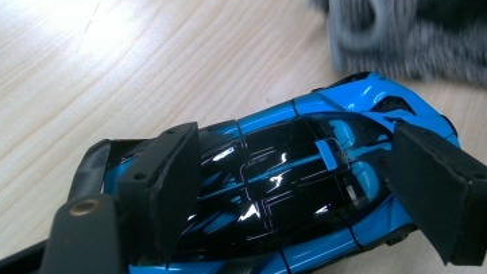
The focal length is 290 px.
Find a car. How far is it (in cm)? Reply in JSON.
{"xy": [297, 207], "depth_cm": 8.6}
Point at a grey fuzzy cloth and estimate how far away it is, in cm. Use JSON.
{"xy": [482, 46], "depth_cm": 15.4}
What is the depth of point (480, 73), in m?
0.15
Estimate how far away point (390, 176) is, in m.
0.09
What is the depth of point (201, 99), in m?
0.15
